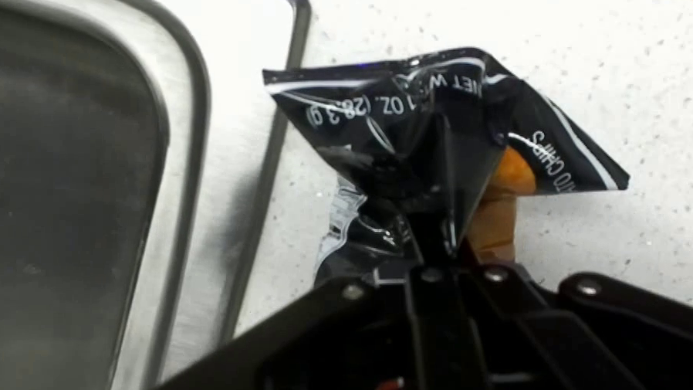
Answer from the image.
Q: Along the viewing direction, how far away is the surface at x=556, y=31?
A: 240 millimeters
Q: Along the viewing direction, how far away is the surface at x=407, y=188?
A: 156 millimeters
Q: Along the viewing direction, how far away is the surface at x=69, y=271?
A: 392 millimeters
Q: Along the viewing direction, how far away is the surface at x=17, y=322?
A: 403 millimeters
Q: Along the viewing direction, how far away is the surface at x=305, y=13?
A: 235 millimeters
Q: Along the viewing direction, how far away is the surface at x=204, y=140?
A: 244 millimeters
